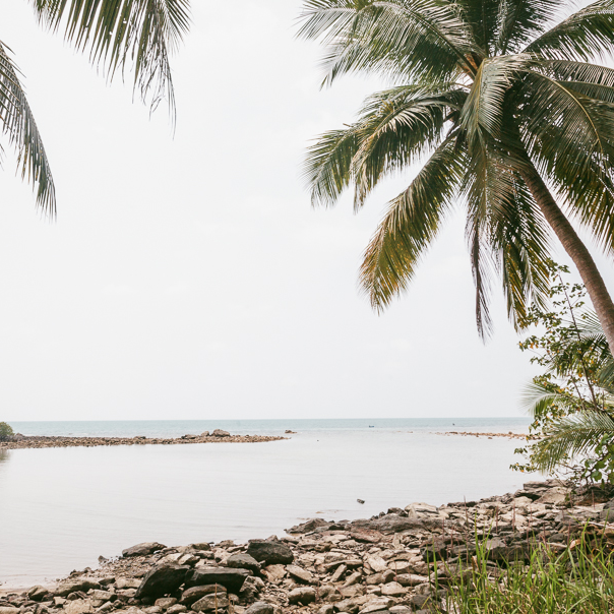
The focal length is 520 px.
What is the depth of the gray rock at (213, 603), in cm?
474.8
